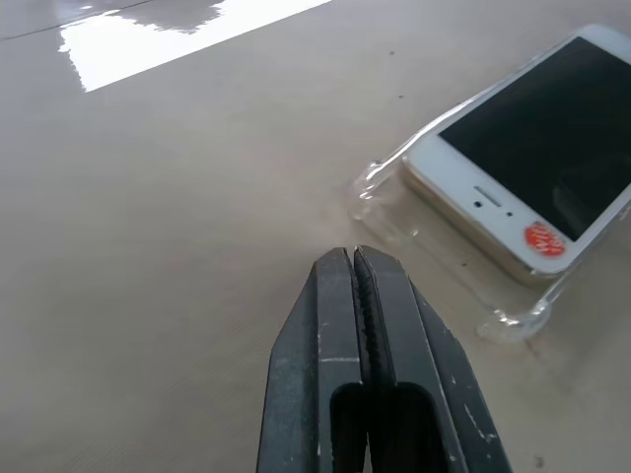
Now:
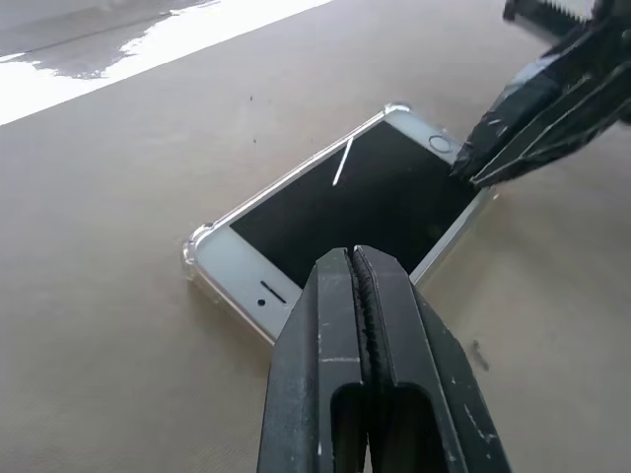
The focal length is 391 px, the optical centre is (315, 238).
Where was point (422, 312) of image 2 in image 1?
on the gripper
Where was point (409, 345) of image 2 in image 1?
on the gripper
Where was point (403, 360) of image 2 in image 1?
on the gripper
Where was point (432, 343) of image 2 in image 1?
on the gripper
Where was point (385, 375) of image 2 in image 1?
on the gripper
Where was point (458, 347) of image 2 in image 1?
on the gripper
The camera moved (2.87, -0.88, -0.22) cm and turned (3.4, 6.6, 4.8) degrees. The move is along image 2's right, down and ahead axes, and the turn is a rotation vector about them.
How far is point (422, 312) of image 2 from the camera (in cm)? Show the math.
Same point in image 1: it moves with the camera, so can't triangulate
Depth: about 6.8 cm
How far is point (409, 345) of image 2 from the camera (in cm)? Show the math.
Same point in image 1: it moves with the camera, so can't triangulate
Depth: about 6.2 cm
